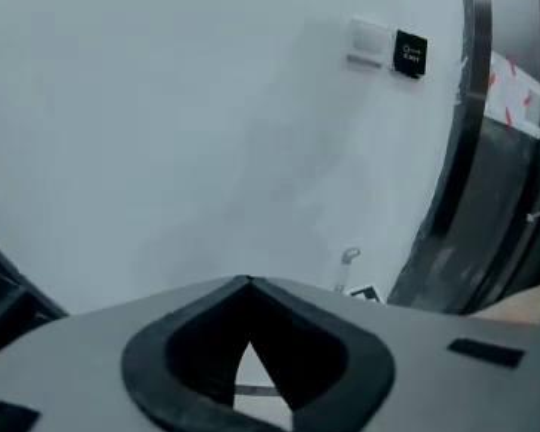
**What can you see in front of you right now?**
I see a plain pale wall with two small square fittings near the top right, a dark-framed area at the right edge, and my gripper across the bottom.

**How far is point (393, 172) to the switch plate located at (367, 43)? (in inches) Leave out the unit.**
11.6

**Does the switch plate located at (367, 43) fall at a range of less than 30 inches from the camera?**
Yep.

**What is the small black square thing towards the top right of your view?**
An exit button.

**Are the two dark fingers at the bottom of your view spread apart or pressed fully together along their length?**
Spread apart, with a gap between them.

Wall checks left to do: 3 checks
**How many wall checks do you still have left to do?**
I have 3 wall checks left to do.

